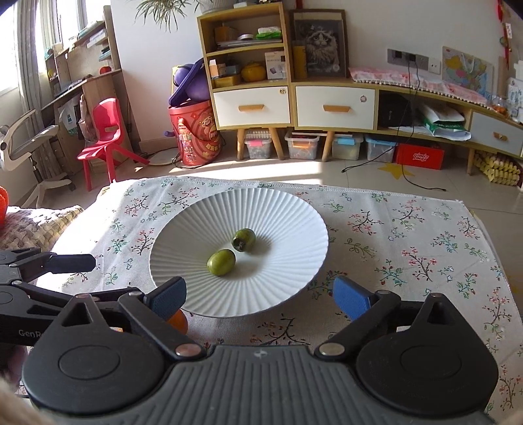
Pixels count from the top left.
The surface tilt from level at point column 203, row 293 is 27 deg.
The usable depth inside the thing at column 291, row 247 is 3.6 cm.
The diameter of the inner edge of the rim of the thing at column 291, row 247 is 18.7 cm.
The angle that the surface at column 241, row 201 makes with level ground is 28 deg.
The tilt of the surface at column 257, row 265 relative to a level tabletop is 12 deg.
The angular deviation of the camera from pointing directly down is 53 deg.
